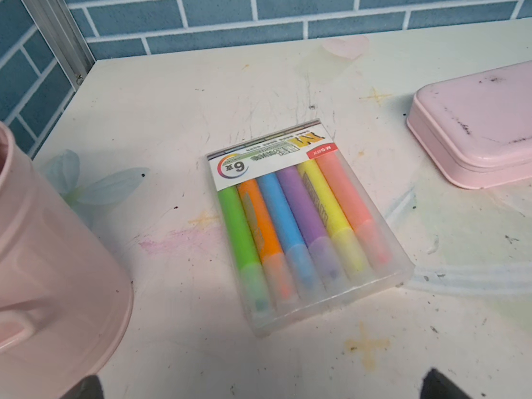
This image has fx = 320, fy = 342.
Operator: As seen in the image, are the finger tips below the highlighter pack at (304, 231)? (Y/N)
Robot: Y.
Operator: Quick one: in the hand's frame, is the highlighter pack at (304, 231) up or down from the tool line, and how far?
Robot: Down by 2.7 cm.
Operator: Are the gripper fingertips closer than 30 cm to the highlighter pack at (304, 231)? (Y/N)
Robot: Y.
